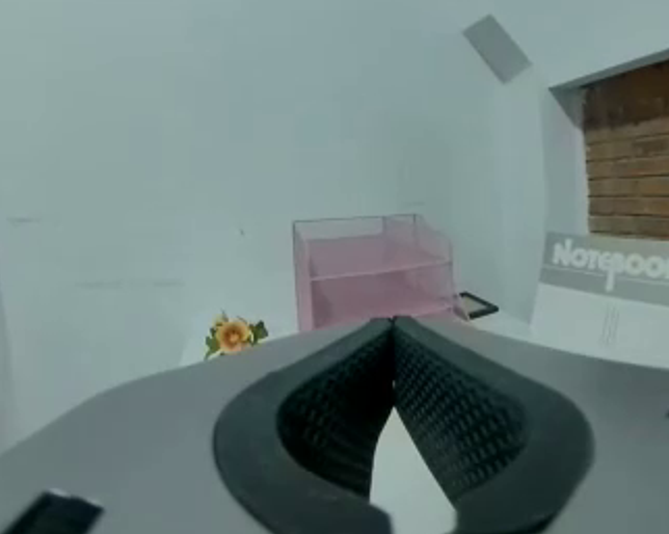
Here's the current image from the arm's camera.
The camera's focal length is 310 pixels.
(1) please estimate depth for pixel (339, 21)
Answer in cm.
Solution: It's about 66.2 cm away.
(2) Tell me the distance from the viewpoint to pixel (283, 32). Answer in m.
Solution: 0.642 m from the camera.
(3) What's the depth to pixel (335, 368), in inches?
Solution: 3.6 in.
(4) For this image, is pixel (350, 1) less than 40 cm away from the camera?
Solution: no
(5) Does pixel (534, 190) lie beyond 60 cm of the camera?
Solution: yes
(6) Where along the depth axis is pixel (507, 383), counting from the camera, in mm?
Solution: 71 mm or so.
